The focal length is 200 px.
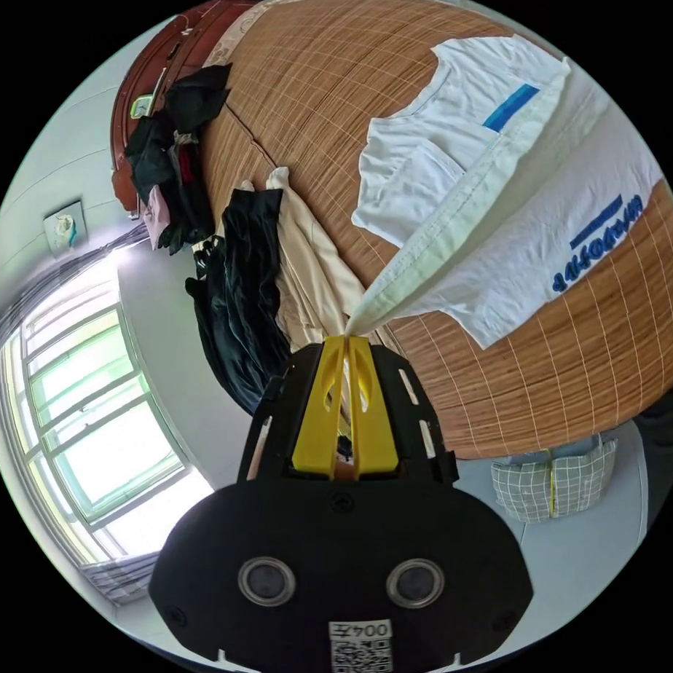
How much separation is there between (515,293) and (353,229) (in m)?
0.335

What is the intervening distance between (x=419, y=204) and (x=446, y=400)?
39.7 centimetres

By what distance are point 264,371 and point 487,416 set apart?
631 mm

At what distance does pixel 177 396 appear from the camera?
53.48 inches

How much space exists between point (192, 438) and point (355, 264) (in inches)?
72.14

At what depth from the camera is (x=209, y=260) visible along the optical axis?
83.3 cm

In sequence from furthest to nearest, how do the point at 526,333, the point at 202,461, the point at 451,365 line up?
the point at 202,461 > the point at 451,365 > the point at 526,333

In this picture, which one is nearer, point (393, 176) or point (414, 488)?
point (414, 488)

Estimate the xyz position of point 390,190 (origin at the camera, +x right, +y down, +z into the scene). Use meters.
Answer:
(0.096, -0.270, 0.317)

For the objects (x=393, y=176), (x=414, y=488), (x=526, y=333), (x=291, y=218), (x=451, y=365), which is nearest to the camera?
(x=414, y=488)

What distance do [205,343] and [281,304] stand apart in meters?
0.518

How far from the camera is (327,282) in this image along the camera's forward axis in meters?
0.491

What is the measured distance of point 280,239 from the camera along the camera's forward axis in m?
0.483

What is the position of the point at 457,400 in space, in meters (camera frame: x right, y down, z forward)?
(0.259, 0.136, 0.380)

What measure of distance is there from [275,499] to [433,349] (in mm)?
410

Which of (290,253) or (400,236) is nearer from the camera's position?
(400,236)

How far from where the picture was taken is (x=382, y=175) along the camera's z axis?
1.025ft

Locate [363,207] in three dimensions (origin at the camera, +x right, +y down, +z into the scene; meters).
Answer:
(0.051, -0.251, 0.353)

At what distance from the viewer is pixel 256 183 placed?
0.534m

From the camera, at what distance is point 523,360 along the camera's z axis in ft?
0.881

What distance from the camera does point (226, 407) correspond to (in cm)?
156.5

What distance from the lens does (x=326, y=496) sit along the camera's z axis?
46mm

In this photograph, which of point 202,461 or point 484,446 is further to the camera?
point 202,461
